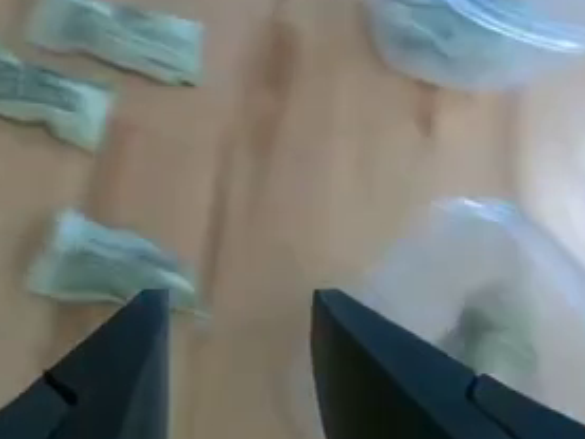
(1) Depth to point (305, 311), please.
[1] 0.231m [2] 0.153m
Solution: [1]
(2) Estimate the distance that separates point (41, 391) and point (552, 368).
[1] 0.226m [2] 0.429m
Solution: [1]
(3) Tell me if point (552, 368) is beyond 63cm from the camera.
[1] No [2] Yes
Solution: [1]
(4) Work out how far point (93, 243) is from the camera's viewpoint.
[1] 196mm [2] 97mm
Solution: [1]
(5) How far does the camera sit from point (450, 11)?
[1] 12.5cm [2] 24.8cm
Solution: [2]
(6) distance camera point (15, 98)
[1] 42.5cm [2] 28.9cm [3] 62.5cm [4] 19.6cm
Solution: [4]
